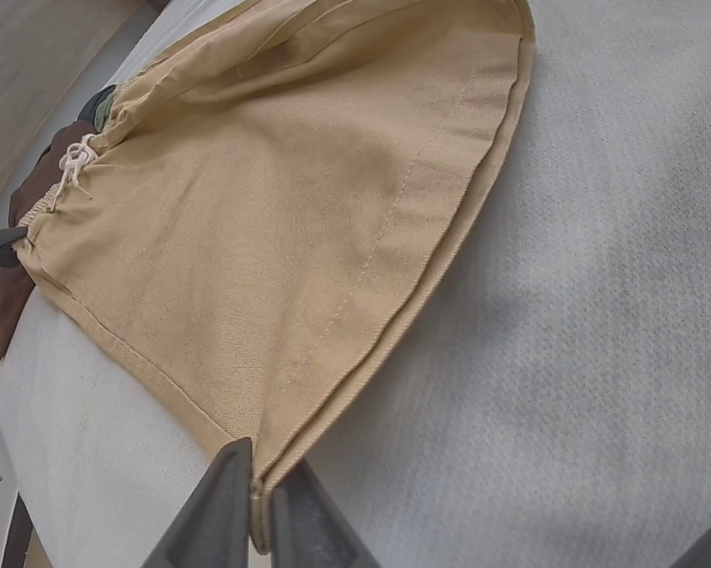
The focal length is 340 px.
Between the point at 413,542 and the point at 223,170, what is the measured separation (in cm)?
19.0

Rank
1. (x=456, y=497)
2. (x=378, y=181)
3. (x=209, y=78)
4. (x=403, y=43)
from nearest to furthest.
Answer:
(x=456, y=497), (x=378, y=181), (x=403, y=43), (x=209, y=78)

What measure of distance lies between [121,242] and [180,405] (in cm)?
13.4

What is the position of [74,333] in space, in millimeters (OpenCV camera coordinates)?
(-221, 44, 205)

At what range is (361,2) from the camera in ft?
0.47

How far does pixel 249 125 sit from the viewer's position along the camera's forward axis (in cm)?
18.3

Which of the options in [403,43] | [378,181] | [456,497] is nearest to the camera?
[456,497]

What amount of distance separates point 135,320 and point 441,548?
0.17 m

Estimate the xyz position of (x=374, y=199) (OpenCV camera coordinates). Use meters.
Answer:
(0.008, -0.031, 0.124)

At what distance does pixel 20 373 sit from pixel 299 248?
0.38 m

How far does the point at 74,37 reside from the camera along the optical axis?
0.65m

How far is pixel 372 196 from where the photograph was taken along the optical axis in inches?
4.95

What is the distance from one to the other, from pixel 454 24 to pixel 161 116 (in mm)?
231

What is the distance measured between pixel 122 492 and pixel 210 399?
3.10 inches

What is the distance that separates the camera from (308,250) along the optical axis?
131 millimetres

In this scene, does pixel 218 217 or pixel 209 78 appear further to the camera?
pixel 209 78

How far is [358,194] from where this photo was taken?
129mm

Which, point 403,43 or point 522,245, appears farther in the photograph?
point 403,43

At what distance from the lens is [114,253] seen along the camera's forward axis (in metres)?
0.19

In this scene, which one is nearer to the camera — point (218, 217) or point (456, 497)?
point (456, 497)

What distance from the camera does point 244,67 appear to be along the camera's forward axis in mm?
190

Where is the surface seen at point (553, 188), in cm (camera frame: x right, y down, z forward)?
(6.3, -2.8, 10.1)

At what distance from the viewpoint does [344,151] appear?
0.14 meters
